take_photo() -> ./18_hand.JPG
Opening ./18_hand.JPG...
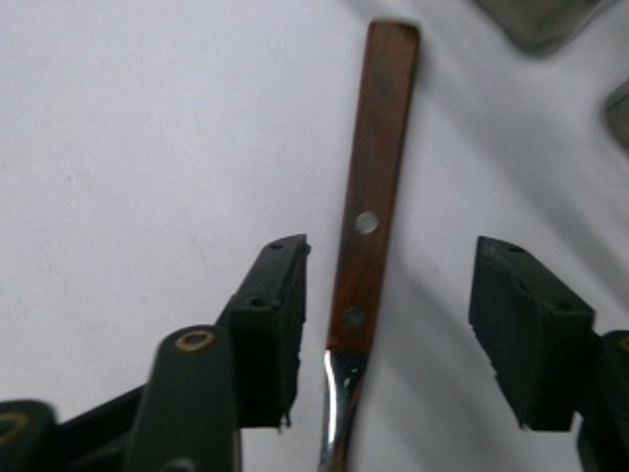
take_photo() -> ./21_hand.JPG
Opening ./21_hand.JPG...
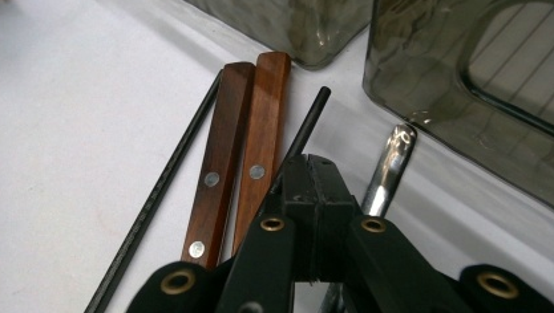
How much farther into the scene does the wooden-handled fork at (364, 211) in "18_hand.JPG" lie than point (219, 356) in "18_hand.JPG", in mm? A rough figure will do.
About 56 millimeters.
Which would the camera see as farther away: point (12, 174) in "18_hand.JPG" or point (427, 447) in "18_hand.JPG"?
Point (12, 174) in "18_hand.JPG".
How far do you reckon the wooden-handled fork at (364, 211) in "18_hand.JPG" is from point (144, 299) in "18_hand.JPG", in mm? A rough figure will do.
About 73 millimeters.
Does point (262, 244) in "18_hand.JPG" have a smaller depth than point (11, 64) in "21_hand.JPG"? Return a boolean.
True
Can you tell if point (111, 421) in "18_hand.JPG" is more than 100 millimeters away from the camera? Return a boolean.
False
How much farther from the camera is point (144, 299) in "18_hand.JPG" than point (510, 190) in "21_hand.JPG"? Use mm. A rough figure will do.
36 millimeters.
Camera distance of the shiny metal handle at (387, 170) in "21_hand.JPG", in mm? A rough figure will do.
About 110 millimeters.
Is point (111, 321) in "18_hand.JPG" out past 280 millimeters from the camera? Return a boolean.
False
